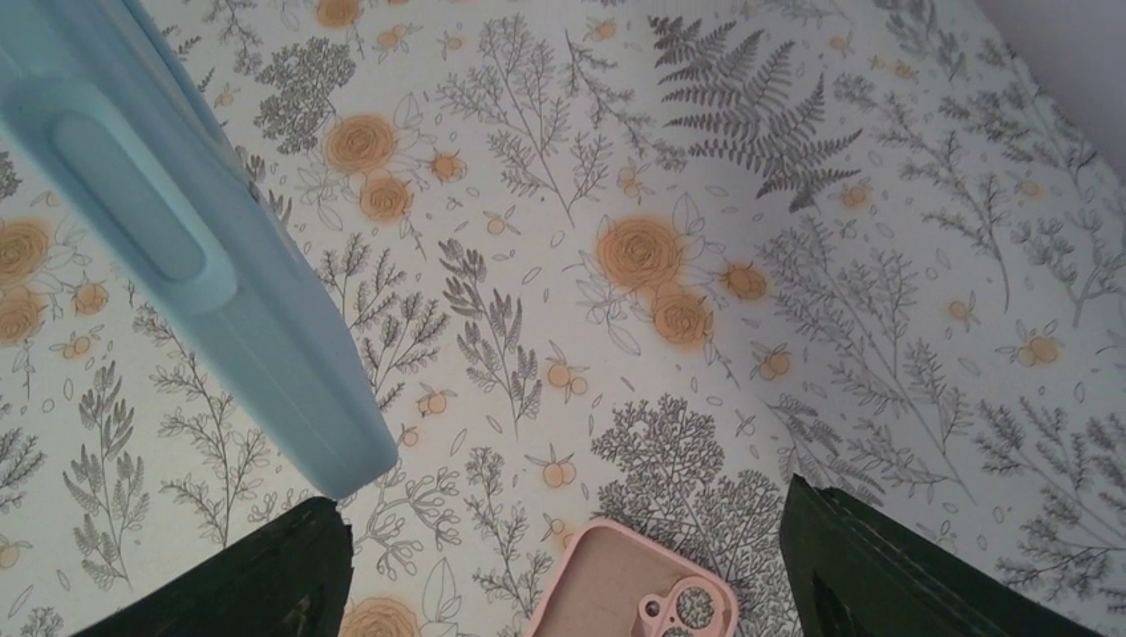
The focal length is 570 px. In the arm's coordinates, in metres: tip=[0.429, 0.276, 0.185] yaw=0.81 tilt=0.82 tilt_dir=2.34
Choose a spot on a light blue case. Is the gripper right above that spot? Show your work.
Light blue case: pixel (106, 118)
Where the gripper would land: (566, 539)
Offset right in the picture ≈ -0.049 m
Offset up in the picture ≈ 0.037 m
Picture right, in the arm's axes = (cos(yaw), sin(yaw)) = (cos(0.81), sin(0.81)) = (0.689, 0.724)
Picture up, in the arm's axes = (-sin(yaw), cos(yaw)) = (-0.724, 0.689)
Move = offset right × picture right + offset up × picture up = -0.049 × (0.689, 0.724) + 0.037 × (-0.724, 0.689) = (-0.061, -0.010) m
Target = tip + move = (0.429, 0.276) + (-0.061, -0.010) = (0.368, 0.266) m
Distance to move = √((-0.061)² + (-0.010)²) = 0.062 m
Lined up (within 0.02 m)? 0.062 ≥ 0.02, so no
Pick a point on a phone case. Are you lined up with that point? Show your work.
Phone case: pixel (631, 591)
Where the gripper would land: (566, 539)
Offset right in the picture ≈ 0.028 m
Offset up in the picture ≈ -0.020 m
Picture right, in the arm's axes = (cos(yaw), sin(yaw)) = (cos(0.81), sin(0.81)) = (0.689, 0.724)
Picture up, in the arm's axes = (-sin(yaw), cos(yaw)) = (-0.724, 0.689)
Move = offset right × picture right + offset up × picture up = 0.028 × (0.689, 0.724) + (-0.020) × (-0.724, 0.689) = (0.034, 0.006) m
Target = tip + move = (0.429, 0.276) + (0.034, 0.006) = (0.463, 0.282) m
Distance to move = √(0.034² + 0.006²) = 0.035 m
Lined up (within 0.02 m)? 0.035 ≥ 0.02, so no
